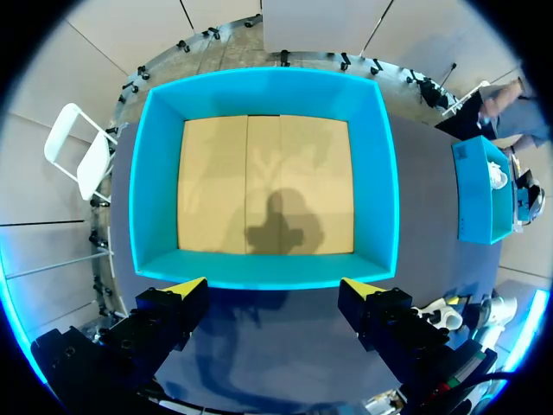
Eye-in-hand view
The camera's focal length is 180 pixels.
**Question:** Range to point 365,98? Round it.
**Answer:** Around 24 centimetres

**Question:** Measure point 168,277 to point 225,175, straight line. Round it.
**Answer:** Around 21 centimetres

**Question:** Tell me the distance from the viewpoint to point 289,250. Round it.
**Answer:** Around 34 centimetres

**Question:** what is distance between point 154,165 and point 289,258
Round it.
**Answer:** Around 29 centimetres

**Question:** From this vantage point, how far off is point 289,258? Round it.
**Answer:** Around 32 centimetres

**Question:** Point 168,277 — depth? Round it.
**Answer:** Around 20 centimetres

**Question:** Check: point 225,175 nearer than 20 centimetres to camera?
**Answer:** No

